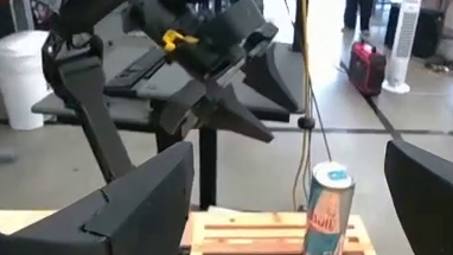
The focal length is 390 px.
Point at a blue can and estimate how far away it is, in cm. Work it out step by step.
Location: (333, 183)
Edges: (307, 212), (348, 219)
Size in pixels = √((348 - 307)² + (219 - 212)²) = 42 px
Actual size ≈ 5.0 cm
Depth = focal length × actual size / size in pixels = 390 × 5.0 / 42 = 46.4 cm
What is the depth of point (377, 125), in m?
2.990
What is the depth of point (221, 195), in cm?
208.1
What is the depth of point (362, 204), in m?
2.137
